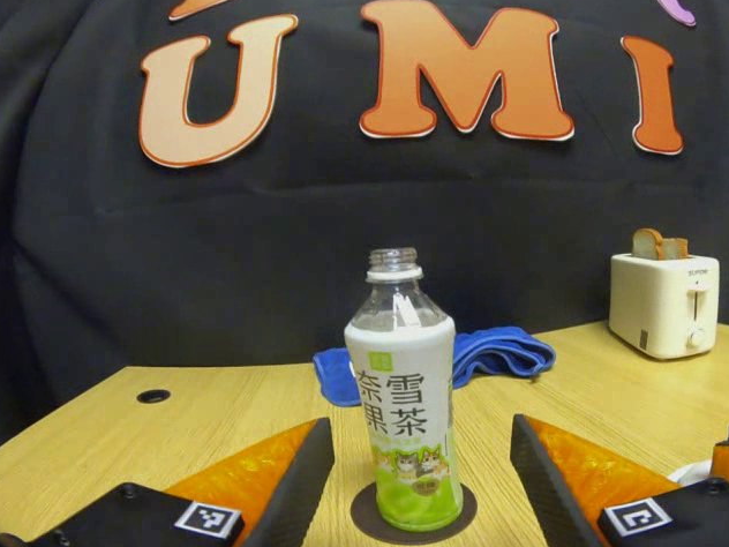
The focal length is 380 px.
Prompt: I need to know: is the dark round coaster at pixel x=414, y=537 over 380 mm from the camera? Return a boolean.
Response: False

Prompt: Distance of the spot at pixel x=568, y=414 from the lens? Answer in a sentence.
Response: It's roughly 312 mm from the lens.

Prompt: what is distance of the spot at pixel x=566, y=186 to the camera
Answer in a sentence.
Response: The depth is 558 mm.

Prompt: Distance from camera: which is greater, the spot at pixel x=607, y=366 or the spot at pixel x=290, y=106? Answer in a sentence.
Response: The farther one is the spot at pixel x=290, y=106.

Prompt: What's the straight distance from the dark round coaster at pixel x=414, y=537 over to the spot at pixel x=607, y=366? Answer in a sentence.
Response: It comes to 377 mm.

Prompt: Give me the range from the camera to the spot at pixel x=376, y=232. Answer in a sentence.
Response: Its depth is about 547 mm.

